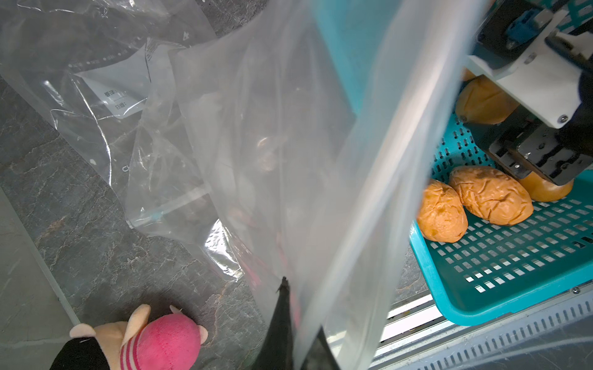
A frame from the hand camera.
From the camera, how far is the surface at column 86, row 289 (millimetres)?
329
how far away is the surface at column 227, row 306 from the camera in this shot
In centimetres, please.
32.3
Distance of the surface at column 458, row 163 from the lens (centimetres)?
28.4
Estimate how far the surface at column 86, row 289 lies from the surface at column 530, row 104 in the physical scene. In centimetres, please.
57.3
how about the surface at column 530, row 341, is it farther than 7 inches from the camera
yes
